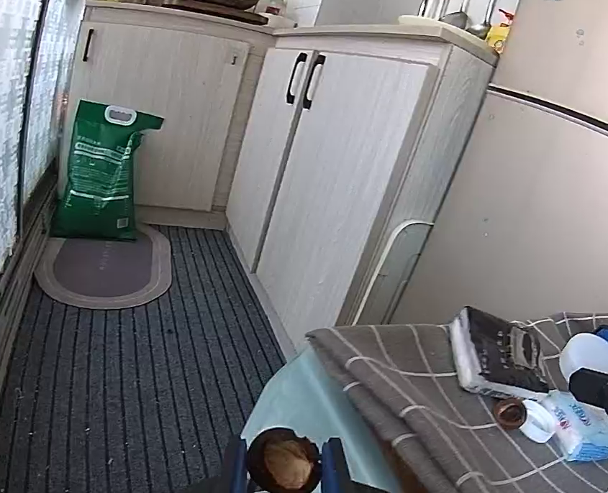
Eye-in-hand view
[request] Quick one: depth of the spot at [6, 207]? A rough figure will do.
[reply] 74 cm
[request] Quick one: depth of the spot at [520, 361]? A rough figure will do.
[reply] 26 cm
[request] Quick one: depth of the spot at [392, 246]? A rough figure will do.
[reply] 69 cm
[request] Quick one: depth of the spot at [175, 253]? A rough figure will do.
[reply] 130 cm
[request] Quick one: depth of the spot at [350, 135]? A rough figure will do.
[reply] 79 cm
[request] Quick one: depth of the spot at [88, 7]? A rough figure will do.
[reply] 107 cm
